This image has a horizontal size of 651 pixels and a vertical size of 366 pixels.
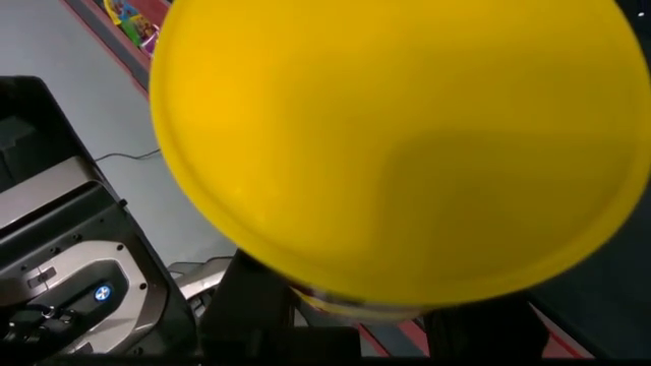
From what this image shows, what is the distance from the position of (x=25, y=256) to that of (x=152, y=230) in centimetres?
92.4

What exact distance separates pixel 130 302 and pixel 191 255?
2.941ft

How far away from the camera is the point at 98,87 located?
1519mm

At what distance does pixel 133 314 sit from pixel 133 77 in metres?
1.458

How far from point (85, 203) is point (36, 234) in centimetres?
5.9

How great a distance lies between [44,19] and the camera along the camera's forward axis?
1.666m

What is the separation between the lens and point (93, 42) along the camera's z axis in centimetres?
161.8

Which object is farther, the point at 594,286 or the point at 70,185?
the point at 70,185

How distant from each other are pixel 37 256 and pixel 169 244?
0.888 m

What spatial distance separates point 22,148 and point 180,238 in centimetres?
86.1

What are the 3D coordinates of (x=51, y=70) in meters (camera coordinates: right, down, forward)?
(-1.279, -0.534, 1.562)

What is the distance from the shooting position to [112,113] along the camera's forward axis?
146.7 centimetres

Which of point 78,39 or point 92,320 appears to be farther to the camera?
point 78,39

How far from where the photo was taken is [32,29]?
1647 millimetres

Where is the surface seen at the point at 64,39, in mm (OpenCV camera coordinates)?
(-1267, -710, 1626)

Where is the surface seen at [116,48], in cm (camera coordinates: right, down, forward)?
(-93.8, -61.5, 150.3)

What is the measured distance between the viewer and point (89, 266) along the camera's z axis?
380mm

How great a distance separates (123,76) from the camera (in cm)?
153.9

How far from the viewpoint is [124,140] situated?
141.1 cm

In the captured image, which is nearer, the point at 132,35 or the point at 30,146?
the point at 30,146

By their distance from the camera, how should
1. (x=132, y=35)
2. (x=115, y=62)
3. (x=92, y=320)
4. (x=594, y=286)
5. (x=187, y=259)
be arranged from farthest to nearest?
1. (x=115, y=62)
2. (x=187, y=259)
3. (x=132, y=35)
4. (x=92, y=320)
5. (x=594, y=286)

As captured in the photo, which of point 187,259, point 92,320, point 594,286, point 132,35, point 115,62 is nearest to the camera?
point 594,286

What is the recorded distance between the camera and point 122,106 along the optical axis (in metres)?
1.480
